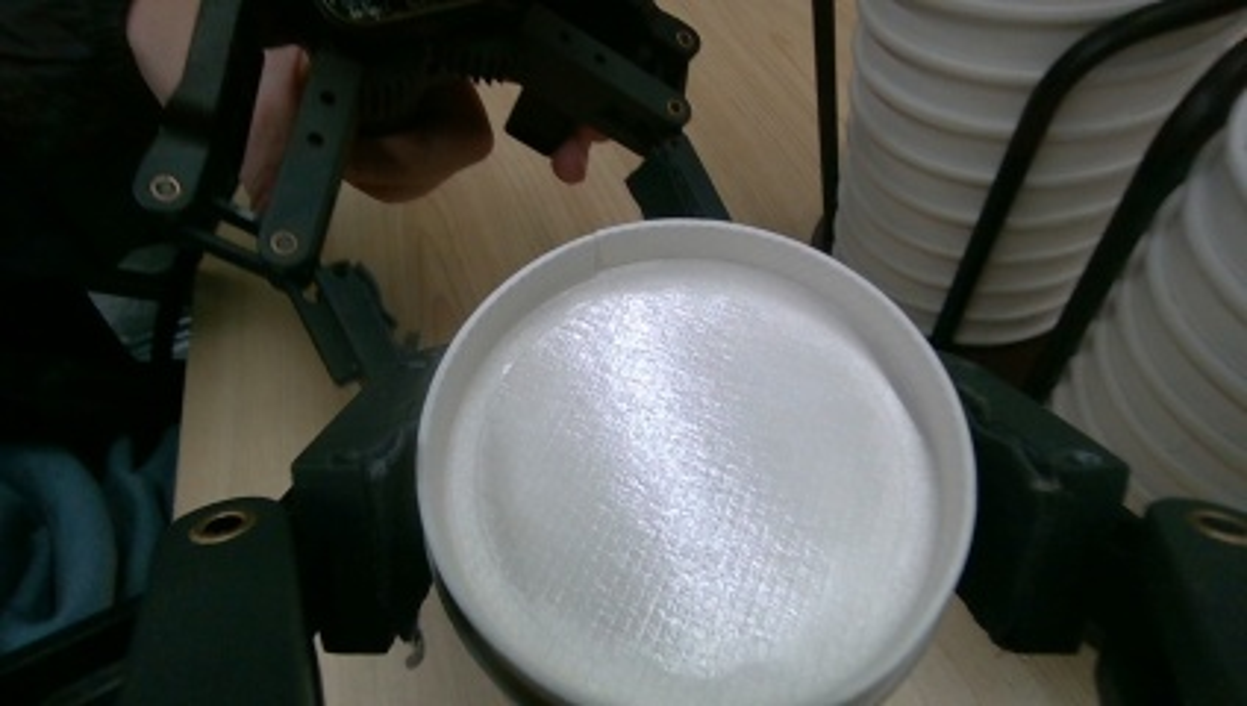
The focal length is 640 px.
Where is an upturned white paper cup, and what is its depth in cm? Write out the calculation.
Pixel: (692, 472)
Endpoints: (419, 463), (974, 463)
Size in pixels = 974 - 419 = 555 px
Physical size ≈ 6.6 cm
Distance = focal length * physical size / size in pixels = 640 * 6.6 / 555 = 7.6 cm
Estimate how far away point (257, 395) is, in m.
0.28
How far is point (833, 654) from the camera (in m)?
0.07
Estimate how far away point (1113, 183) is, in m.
0.16
